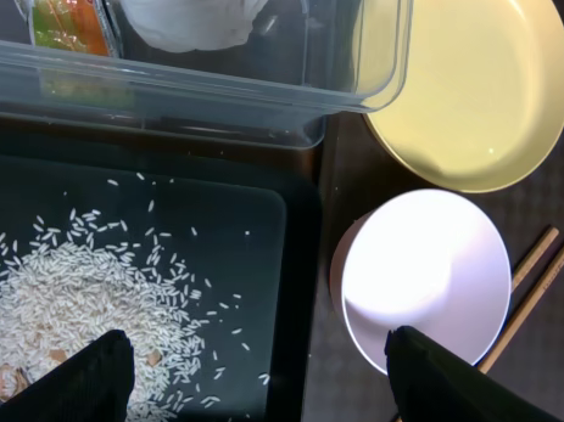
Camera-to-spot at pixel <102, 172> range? roughly 0.236 m
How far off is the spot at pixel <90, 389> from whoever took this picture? roughly 0.071 m
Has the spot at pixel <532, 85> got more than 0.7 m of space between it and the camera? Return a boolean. false
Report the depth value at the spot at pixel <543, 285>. roughly 0.334 m
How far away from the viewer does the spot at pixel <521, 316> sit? roughly 0.327 m
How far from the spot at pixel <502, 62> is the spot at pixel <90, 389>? roughly 0.361 m
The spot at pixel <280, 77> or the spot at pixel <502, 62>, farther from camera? the spot at pixel <502, 62>
